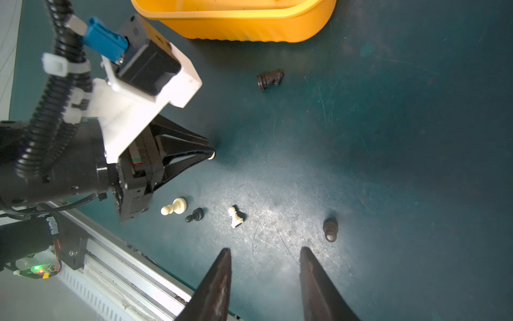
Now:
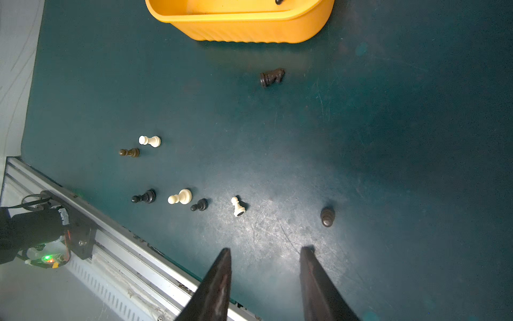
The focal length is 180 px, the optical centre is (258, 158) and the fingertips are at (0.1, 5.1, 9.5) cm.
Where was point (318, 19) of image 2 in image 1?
[320, 17]
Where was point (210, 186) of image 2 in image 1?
[205, 195]
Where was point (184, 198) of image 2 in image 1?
[179, 207]
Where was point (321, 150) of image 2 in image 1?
[323, 158]
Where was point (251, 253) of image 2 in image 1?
[250, 265]
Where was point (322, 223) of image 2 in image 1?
[325, 237]
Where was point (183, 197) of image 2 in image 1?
[177, 207]
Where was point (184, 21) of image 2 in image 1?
[174, 18]
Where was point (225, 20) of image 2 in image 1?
[219, 17]
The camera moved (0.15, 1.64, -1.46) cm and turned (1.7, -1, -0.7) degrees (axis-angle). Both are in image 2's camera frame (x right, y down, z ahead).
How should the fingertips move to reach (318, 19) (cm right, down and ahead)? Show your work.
Same point in image 1: (320, 17)
Lens distortion: small
Corrected for the turn = (320, 17) rotated by (-1.7, 1, 0.7) degrees = (324, 25)
Parallax in x = 324 − 318 = 6 px, too small to triangulate
Estimated depth ≈ 19.3 cm
Right of the camera ≈ 6.4 cm
Down from the camera ≈ -13.9 cm
Offset = (right, down, depth) − fingertips = (6.4, -13.9, 19.3) − (0.1, 5.1, 9.5) = (6.3, -19.0, 9.8) cm
Would the fingertips close on that exact spot? no
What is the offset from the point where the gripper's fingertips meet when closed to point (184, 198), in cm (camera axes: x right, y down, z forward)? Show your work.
Same point in image 1: (179, 207)
Lens distortion: small
Corrected for the turn = (179, 207) rotated by (-1.7, 1, 0.7) degrees = (181, 211)
Parallax in y = 211 − 198 = 13 px
Pixels from centre = 211 − 158 = 53 px
Depth = (focal length × move down − pixels from centre × move ahead) ÷ parallax = (180 × 1.64 − 53 × (-1.46)) ÷ 13 = (295.2 − (-77.38)) ÷ 13 = 372.58 ÷ 13 = 28.7 cm
Right of the camera ≈ -11.8 cm
Down from the camera ≈ 6.0 cm
Offset = (right, down, depth) − fingertips = (-11.8, 6.0, 28.7) − (0.1, 5.1, 9.5) = (-11.9, 0.9, 19.2) cm
Would the fingertips close on that exact spot? no
